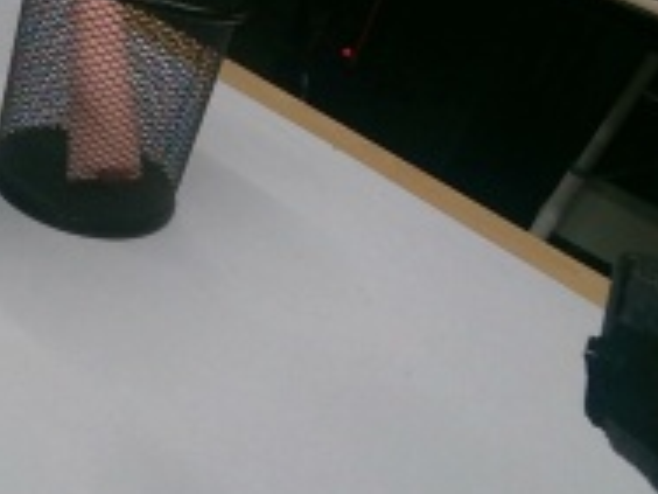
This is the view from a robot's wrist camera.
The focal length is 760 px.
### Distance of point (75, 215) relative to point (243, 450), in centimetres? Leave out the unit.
11.7

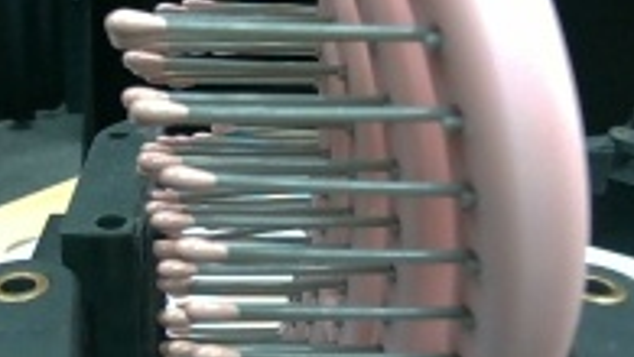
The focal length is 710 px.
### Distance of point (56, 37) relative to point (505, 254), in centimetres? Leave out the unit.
262.5

